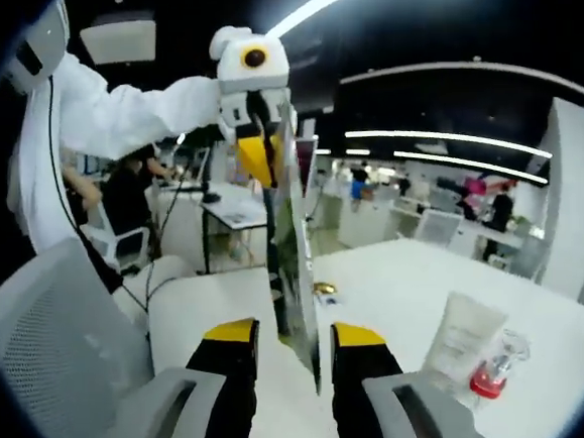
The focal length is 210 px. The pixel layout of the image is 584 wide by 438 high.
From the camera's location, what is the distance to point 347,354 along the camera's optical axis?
0.232 ft

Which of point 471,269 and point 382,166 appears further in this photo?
point 382,166

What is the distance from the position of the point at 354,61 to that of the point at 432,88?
1369 millimetres

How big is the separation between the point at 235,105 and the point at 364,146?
479.1cm

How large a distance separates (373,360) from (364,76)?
3451 millimetres

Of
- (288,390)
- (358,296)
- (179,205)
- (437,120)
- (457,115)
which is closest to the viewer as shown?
(288,390)

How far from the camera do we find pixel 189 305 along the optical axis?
363 mm

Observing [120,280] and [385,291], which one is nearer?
[385,291]

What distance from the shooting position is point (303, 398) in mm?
197

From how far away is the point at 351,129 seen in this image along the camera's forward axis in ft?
14.47

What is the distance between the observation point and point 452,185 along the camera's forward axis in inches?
128.03

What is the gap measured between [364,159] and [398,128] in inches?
42.80

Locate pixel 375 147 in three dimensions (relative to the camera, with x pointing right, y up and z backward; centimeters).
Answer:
(183.9, 157.8, -428.7)

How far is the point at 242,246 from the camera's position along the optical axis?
201.0 centimetres

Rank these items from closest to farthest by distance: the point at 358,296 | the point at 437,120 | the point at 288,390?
the point at 288,390 → the point at 358,296 → the point at 437,120

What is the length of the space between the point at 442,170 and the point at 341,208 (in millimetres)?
2381

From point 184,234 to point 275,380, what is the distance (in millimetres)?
1680

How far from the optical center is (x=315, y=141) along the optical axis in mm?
638

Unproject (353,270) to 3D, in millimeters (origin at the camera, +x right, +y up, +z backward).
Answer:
(182, -153, -602)

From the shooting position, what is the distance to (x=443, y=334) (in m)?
0.12

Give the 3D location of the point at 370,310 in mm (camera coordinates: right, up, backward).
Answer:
(167, -193, -403)

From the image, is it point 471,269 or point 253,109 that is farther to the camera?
point 471,269

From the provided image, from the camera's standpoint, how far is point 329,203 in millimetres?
3629
